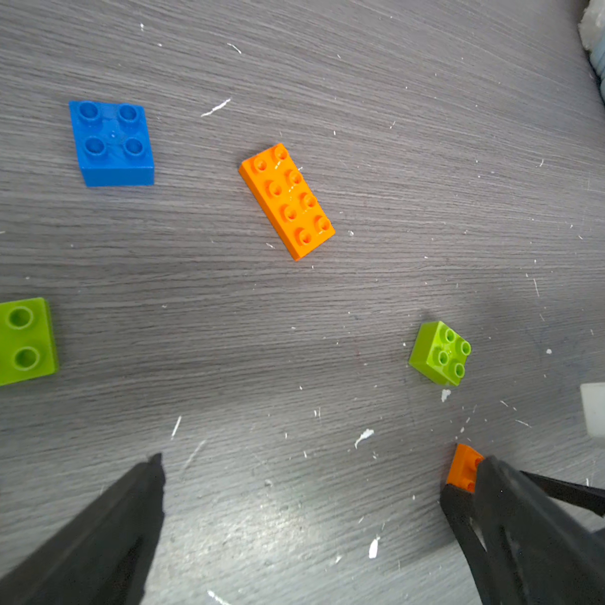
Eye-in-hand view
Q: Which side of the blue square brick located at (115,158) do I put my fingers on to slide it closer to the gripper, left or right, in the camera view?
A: left
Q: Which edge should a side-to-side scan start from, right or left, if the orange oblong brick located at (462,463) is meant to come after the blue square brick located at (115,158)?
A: left
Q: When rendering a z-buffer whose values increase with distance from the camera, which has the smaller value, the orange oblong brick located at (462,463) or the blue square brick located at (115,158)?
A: the blue square brick
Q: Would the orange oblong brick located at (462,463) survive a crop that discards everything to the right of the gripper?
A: no
